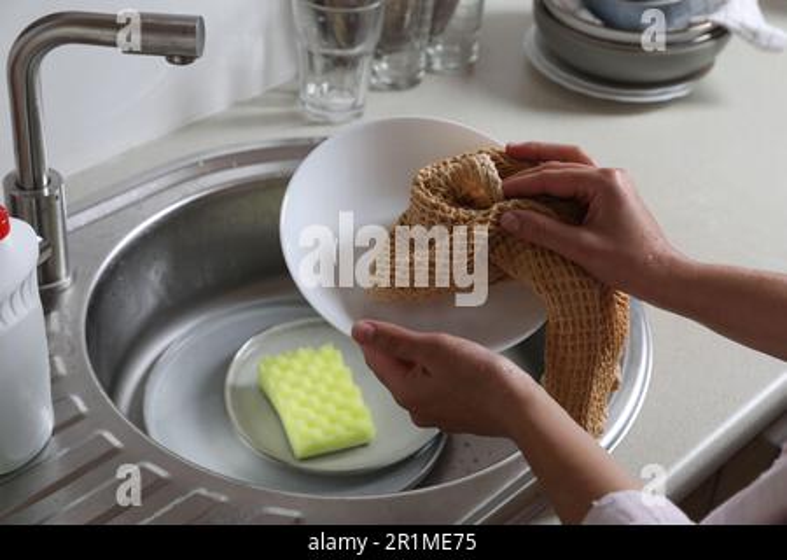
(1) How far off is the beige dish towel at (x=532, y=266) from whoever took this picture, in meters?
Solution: 1.367 meters.
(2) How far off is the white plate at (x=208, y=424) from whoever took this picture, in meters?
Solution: 1.544 meters.
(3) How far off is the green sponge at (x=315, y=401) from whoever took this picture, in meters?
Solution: 1.539 meters.
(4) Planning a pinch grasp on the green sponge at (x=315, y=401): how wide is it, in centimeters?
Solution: Somewhere near 7.4 centimeters.
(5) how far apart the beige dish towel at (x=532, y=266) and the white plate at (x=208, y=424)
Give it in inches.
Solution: Approximately 13.6 inches.
